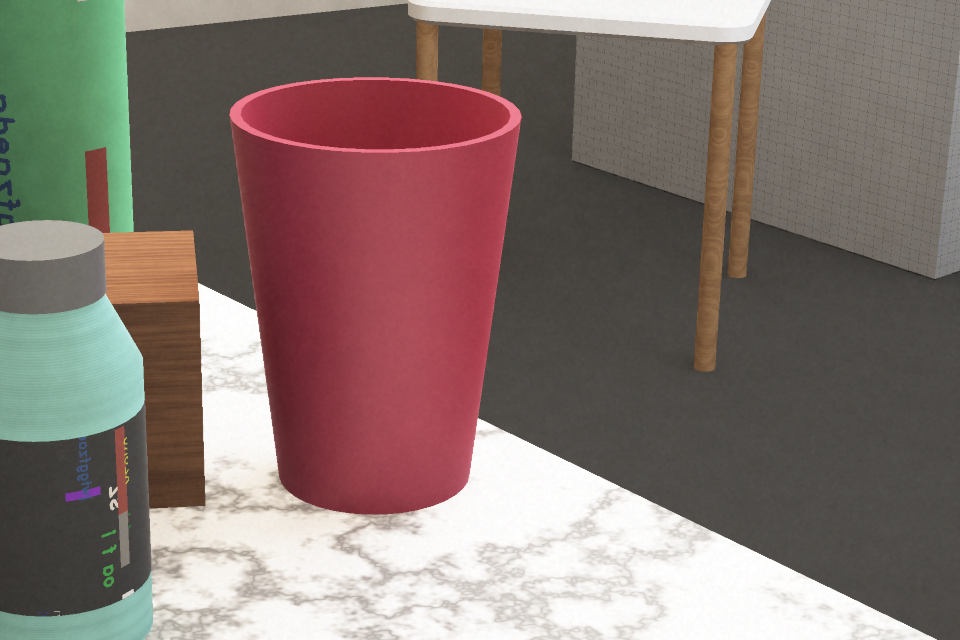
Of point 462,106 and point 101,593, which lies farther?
point 462,106

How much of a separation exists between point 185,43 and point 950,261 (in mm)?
1943

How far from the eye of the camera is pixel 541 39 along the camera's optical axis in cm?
439.3

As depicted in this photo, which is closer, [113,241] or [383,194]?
[383,194]

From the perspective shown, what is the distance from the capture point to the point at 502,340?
2680 millimetres

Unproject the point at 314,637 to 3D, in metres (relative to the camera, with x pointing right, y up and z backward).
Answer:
(-0.041, -0.080, -0.500)

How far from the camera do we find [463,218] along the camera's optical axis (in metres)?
0.533

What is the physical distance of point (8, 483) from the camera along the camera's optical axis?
46.4cm

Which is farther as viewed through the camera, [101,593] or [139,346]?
[139,346]

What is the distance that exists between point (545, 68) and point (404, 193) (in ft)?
11.990

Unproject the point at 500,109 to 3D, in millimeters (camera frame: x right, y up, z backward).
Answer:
(6, 60, -565)

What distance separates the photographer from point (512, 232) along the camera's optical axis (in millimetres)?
3115

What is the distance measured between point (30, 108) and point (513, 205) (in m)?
2.623

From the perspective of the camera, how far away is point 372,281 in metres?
0.531

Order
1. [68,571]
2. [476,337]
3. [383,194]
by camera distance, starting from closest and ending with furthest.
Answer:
[68,571] < [383,194] < [476,337]

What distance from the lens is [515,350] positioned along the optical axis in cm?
264.7

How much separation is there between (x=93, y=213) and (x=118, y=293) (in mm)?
112

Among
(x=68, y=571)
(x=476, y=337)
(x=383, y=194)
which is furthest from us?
(x=476, y=337)

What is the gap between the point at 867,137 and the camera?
2.980 metres

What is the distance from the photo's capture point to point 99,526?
473mm

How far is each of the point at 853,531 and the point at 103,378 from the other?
178.8 cm

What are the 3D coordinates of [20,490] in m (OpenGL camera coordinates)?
(-0.107, -0.040, -0.464)

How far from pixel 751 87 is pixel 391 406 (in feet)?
7.714
